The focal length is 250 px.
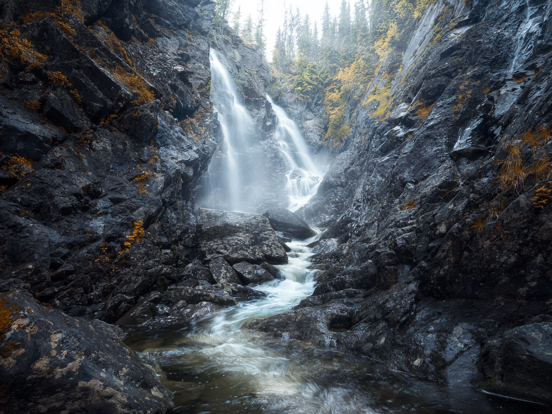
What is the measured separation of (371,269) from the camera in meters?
6.99

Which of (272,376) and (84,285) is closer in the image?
(272,376)

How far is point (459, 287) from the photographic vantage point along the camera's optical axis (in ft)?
14.8

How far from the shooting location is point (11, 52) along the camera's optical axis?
826cm

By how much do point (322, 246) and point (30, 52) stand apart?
571 inches

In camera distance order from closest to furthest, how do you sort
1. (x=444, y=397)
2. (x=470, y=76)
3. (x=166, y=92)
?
(x=444, y=397)
(x=470, y=76)
(x=166, y=92)

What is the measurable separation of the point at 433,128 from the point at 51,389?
539 inches

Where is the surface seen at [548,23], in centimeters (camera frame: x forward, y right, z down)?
(867, 956, -644)

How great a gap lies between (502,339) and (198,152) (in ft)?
46.3

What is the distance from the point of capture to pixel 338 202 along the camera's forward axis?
20937mm

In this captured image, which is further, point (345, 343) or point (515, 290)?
point (345, 343)

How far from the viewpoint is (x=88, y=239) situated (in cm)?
811

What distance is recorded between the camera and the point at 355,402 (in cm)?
353

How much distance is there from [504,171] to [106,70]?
44.5 ft

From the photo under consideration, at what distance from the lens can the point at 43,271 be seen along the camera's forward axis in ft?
22.2

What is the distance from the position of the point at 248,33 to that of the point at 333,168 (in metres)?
47.0

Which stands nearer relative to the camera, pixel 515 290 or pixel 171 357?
pixel 515 290

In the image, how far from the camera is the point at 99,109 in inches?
388

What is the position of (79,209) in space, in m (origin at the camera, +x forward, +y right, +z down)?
(8.29, -6.41, 0.07)

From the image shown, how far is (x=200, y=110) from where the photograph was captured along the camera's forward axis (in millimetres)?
16138

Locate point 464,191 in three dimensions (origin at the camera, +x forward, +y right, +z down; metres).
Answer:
(5.82, 4.43, -0.37)

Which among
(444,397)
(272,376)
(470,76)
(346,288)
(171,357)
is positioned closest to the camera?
(444,397)

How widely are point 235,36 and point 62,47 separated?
1173 inches
